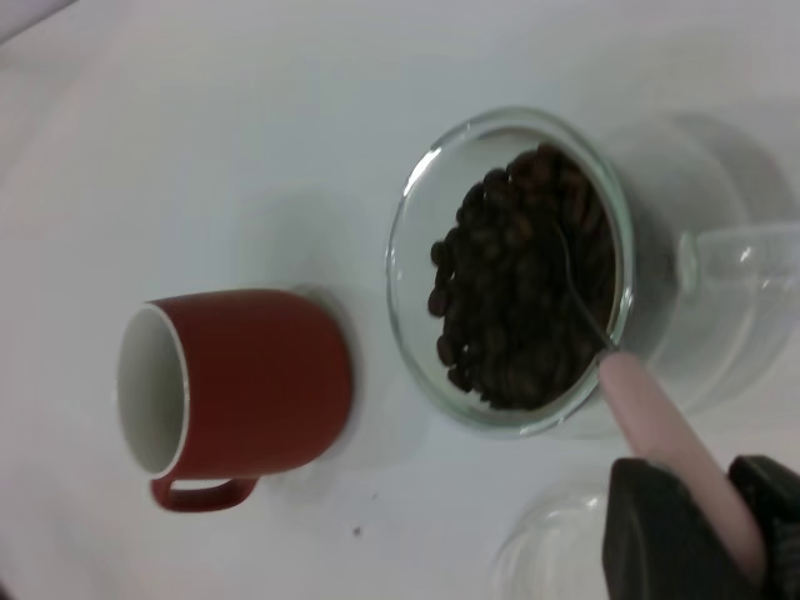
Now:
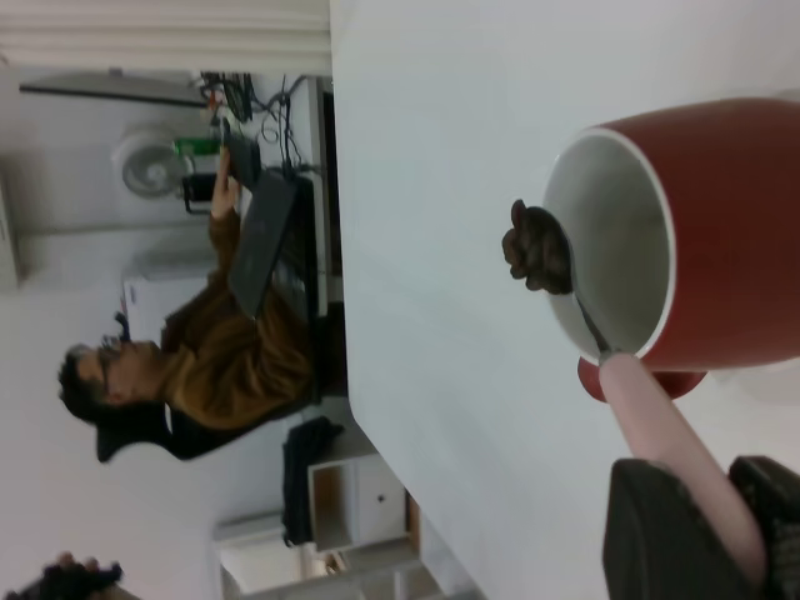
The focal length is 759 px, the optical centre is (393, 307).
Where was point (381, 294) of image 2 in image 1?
[24, 437]
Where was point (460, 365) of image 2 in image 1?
[92, 502]
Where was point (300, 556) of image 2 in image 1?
out of view
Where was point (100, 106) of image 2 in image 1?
out of view
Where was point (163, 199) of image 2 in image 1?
out of view
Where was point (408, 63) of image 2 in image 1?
[58, 225]
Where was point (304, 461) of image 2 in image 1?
out of view
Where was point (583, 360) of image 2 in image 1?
[151, 477]
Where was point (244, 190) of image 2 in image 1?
out of view
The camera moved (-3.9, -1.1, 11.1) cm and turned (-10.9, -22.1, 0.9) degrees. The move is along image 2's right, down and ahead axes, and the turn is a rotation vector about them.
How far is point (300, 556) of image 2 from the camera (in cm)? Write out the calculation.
Match in image 1: out of view, so can't triangulate
Depth by eye ≈ 339.7 cm
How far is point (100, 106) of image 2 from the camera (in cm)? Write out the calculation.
Match in image 1: out of view, so can't triangulate
Depth by eye ≈ 274.2 cm
